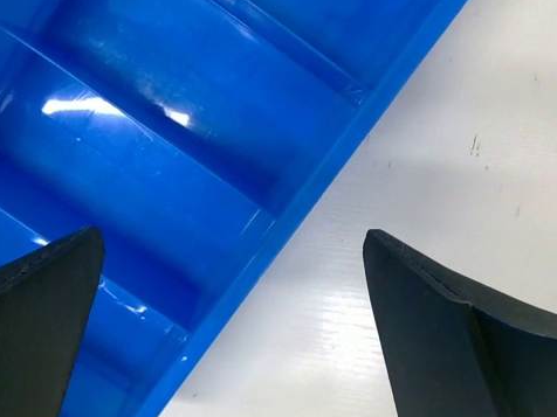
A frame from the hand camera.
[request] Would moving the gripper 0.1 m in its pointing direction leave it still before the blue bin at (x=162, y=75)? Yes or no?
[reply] yes
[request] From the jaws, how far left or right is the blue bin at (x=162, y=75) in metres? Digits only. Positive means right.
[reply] -0.050
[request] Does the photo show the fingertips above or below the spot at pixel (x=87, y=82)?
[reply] below
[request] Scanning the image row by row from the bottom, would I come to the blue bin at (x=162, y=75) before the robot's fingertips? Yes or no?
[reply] no
